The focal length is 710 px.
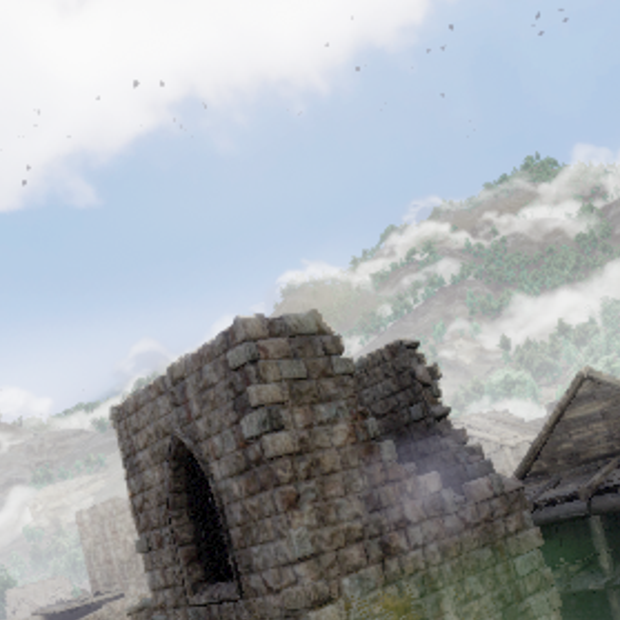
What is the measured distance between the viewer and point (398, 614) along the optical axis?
457 inches

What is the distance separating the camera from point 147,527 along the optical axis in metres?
15.3

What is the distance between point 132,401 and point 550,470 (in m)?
15.4

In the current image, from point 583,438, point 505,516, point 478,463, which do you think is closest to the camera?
point 505,516

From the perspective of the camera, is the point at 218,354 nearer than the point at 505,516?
Yes

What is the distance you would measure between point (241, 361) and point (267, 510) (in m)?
2.51

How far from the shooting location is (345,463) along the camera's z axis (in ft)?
40.1

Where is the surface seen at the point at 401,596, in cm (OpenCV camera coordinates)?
(161, 505, 1179)

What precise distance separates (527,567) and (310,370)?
618 centimetres

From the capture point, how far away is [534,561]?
13867 mm

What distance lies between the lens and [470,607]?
41.2ft

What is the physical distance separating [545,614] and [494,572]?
5.32 ft

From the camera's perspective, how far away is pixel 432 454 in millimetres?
16168

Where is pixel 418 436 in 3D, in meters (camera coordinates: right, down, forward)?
(2.65, 3.15, 16.50)

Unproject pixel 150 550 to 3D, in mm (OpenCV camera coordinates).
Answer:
(-3361, 5288, 15252)

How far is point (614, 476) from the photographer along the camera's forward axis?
2044 centimetres

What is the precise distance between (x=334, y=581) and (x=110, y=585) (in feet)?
136

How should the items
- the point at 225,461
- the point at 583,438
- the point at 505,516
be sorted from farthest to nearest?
the point at 583,438, the point at 505,516, the point at 225,461

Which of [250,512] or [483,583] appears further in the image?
[483,583]

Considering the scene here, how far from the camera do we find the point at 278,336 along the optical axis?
489 inches

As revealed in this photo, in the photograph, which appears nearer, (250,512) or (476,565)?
(250,512)

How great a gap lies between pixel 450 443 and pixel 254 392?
6081mm

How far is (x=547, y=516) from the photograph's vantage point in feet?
69.3
